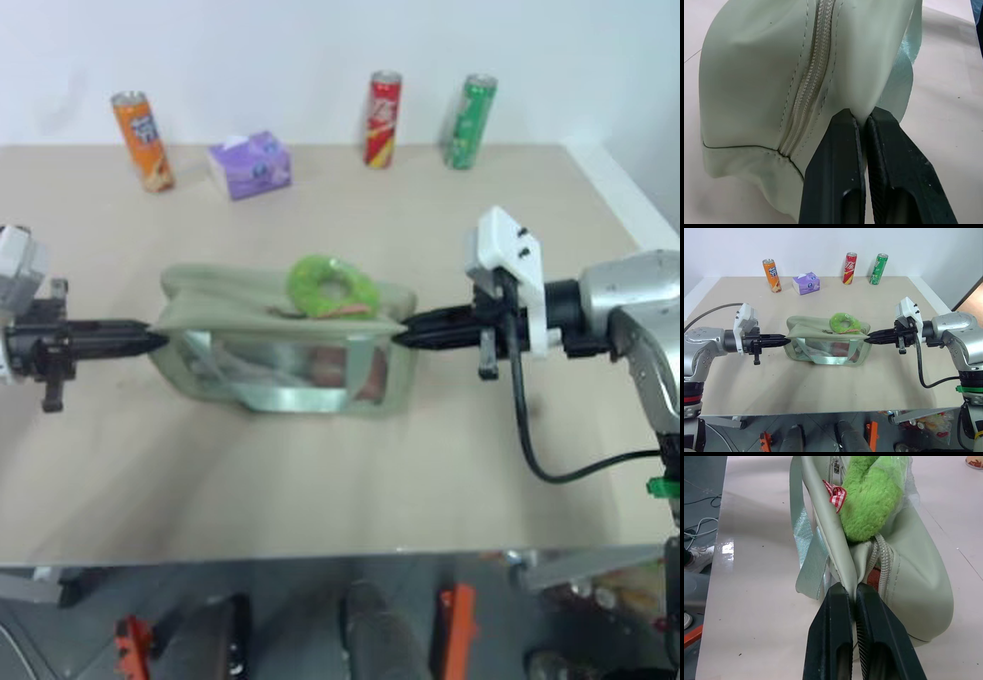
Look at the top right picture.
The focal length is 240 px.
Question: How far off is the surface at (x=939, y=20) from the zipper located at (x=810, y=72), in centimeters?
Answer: Roughly 43.2 cm

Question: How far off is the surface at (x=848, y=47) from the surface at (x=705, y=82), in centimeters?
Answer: Roughly 6.8 cm

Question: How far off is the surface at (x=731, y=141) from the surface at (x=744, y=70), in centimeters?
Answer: Roughly 4.4 cm

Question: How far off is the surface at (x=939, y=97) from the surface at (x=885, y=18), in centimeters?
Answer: Roughly 22.8 cm

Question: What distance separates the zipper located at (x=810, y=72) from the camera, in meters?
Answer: Roughly 0.101 m

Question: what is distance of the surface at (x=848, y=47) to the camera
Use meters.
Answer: Roughly 0.090 m

